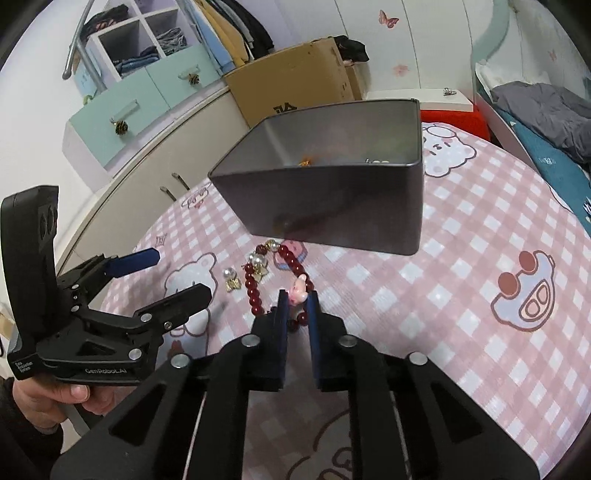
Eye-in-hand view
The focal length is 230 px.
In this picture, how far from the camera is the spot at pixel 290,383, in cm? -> 11.0 cm
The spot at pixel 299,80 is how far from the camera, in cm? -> 70.6 cm
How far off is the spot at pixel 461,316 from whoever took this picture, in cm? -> 9.5 cm
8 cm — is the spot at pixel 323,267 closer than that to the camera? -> No
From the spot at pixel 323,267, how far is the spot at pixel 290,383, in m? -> 0.078 m
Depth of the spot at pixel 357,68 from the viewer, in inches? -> 41.3 in
